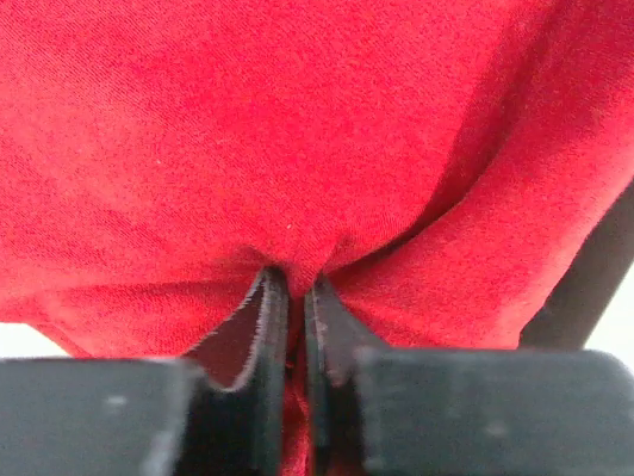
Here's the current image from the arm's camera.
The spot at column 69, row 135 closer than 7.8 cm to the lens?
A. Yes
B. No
B. No
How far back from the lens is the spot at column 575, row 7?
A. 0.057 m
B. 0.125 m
B. 0.125 m
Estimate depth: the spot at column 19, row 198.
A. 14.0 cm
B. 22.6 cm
A. 14.0 cm
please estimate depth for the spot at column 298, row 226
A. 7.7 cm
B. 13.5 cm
B. 13.5 cm
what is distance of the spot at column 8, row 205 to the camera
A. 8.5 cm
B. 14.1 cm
B. 14.1 cm
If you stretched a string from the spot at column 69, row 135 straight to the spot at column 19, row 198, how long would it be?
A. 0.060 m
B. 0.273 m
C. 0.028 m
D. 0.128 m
C. 0.028 m
